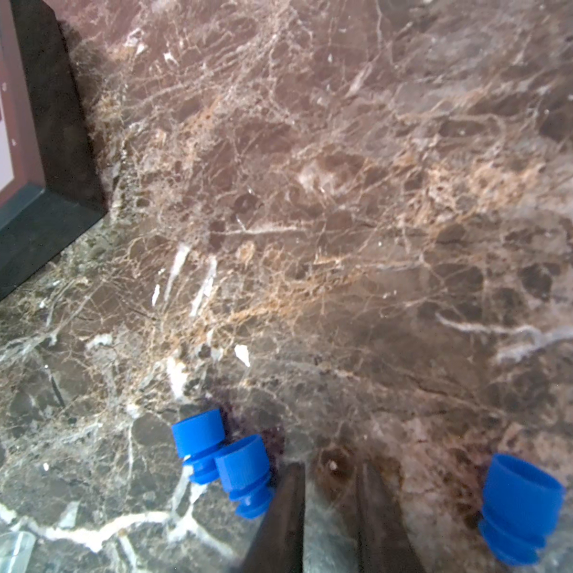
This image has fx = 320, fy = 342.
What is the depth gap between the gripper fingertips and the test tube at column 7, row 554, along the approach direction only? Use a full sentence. The forward distance from the fingertips along the tool axis to the test tube at column 7, row 554 is 0.015 m.
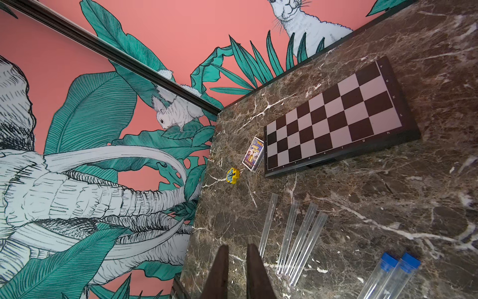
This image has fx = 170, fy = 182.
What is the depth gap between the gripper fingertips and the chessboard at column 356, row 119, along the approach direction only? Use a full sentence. The forward distance from the fingertips along the tool axis to the chessboard at column 356, row 119 is 0.227 m.
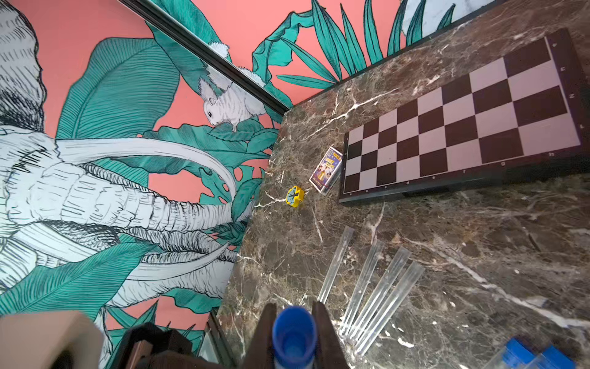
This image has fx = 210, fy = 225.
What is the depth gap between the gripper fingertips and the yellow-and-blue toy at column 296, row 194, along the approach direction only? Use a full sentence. The forward distance from the fingertips along the tool axis to the yellow-and-blue toy at column 296, row 194 is 0.399 m.
